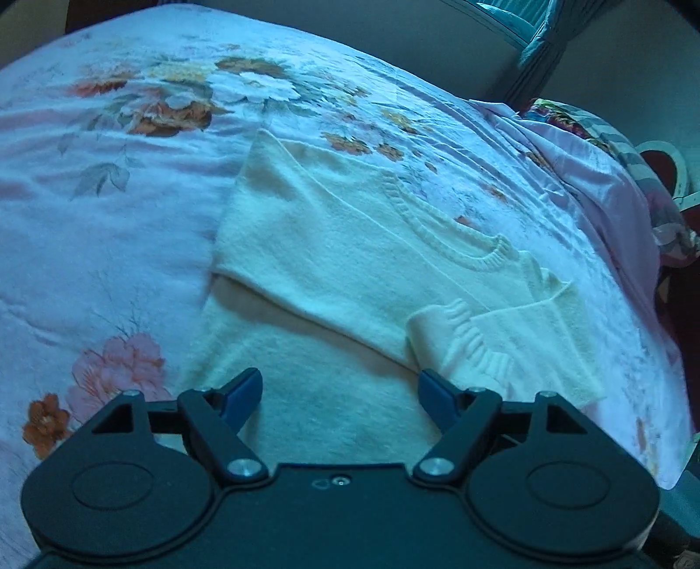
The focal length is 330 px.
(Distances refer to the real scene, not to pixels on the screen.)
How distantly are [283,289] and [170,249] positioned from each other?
0.08m

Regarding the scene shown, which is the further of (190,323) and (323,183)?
(323,183)

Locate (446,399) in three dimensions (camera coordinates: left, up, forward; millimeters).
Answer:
(-39, -38, 112)

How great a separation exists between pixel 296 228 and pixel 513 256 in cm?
27.3

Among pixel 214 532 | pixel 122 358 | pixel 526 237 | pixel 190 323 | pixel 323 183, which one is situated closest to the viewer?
pixel 214 532

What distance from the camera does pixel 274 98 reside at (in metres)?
0.36

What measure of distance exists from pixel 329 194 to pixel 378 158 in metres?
0.12

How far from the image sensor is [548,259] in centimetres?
40.7

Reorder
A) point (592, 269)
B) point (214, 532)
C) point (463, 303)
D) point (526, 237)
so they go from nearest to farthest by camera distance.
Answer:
point (214, 532)
point (463, 303)
point (526, 237)
point (592, 269)

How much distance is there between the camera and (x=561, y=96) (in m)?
1.28

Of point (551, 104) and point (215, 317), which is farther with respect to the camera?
point (551, 104)

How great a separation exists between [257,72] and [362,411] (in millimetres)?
506

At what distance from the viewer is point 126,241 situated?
0.597ft

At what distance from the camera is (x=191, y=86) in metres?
0.32

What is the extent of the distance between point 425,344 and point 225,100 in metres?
0.35

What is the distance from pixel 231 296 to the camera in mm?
182

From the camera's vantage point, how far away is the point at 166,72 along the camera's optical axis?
330 mm

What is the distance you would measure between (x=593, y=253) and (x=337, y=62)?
2.390 feet

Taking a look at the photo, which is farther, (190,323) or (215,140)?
(215,140)

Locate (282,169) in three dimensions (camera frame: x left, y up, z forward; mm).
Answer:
(48, 103, 248)

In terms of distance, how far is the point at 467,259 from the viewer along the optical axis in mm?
314

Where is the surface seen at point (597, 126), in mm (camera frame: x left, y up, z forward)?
(-846, 564, 713)

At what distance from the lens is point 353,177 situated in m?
0.30
